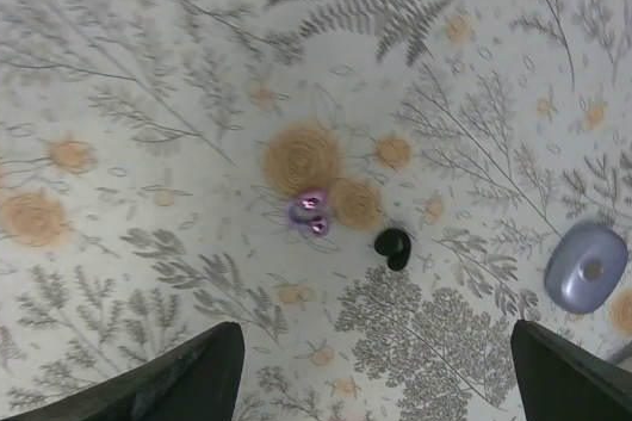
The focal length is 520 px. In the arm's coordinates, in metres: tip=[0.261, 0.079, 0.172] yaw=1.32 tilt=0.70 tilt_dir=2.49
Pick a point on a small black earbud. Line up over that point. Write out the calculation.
Small black earbud: at (394, 245)
Going straight down, the gripper lands at: (289, 235)
Gap right in the picture ≈ 0.063 m
Gap up in the picture ≈ -0.009 m
Picture right, in the arm's axes = (cos(yaw), sin(yaw)) = (cos(1.32), sin(1.32)) = (0.248, 0.969)
Picture up, in the arm's axes = (-sin(yaw), cos(yaw)) = (-0.969, 0.248)
Move = gap right × picture right + gap up × picture up = 0.063 × (0.248, 0.969) + (-0.009) × (-0.969, 0.248) = (0.024, 0.059) m
Target = tip + move = (0.261, 0.079) + (0.024, 0.059) = (0.285, 0.138) m
Length of the move = √(0.024² + 0.059²) = 0.064 m
Lined up already (within 0.02 m)? 0.064 ≥ 0.02, so no
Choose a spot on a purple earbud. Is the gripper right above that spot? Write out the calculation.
Purple earbud: at (305, 216)
Going straight down, the gripper lands at: (289, 235)
Gap right in the picture ≈ 0.010 m
Gap up in the picture ≈ 0.011 m
Picture right, in the arm's axes = (cos(yaw), sin(yaw)) = (cos(1.32), sin(1.32)) = (0.248, 0.969)
Picture up, in the arm's axes = (-sin(yaw), cos(yaw)) = (-0.969, 0.248)
Move = gap right × picture right + gap up × picture up = 0.010 × (0.248, 0.969) + 0.011 × (-0.969, 0.248) = (-0.008, 0.012) m
Target = tip + move = (0.261, 0.079) + (-0.008, 0.012) = (0.253, 0.091) m
Length of the move = √((-0.008)² + 0.012²) = 0.014 m
Lined up (within 0.02 m)? 0.014 < 0.02, so yes
